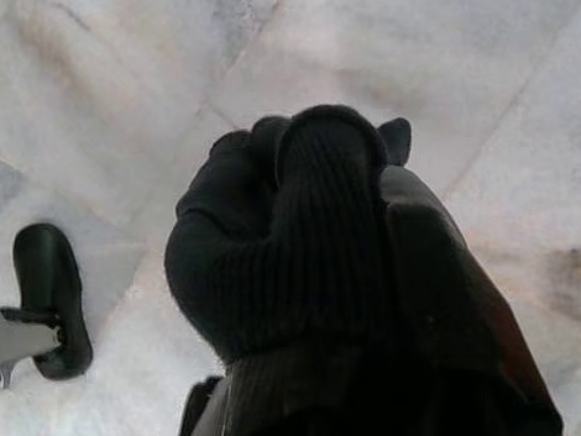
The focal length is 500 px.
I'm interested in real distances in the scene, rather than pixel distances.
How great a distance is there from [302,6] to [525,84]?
0.304 m

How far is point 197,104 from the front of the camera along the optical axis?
61.4 centimetres

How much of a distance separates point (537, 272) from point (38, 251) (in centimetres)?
62.7

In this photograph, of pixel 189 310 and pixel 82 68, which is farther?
pixel 82 68

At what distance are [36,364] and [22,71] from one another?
1.168ft

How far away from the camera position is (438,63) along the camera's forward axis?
62.3cm

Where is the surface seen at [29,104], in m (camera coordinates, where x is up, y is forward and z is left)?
(0.140, 0.606, 0.321)

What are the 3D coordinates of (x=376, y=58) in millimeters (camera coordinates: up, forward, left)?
(201, 619, -108)

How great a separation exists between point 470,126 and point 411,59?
0.375 feet

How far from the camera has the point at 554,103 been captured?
63.7 cm

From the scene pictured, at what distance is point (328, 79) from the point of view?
61.8 centimetres

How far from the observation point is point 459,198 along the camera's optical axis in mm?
639

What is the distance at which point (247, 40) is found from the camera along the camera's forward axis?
0.610m

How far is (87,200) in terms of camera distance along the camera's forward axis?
615 mm

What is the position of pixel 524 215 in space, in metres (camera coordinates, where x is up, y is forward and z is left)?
(0.004, 0.647, -0.306)

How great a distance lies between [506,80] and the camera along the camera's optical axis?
0.629 m

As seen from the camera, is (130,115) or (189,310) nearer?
(189,310)

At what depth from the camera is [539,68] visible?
24.86 inches

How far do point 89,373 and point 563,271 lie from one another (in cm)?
62.4

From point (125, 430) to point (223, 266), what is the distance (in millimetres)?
647
